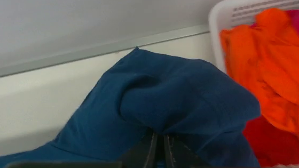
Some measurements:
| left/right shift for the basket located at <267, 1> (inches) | 7 to the right |
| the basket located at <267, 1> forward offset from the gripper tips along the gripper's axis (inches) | 12 |
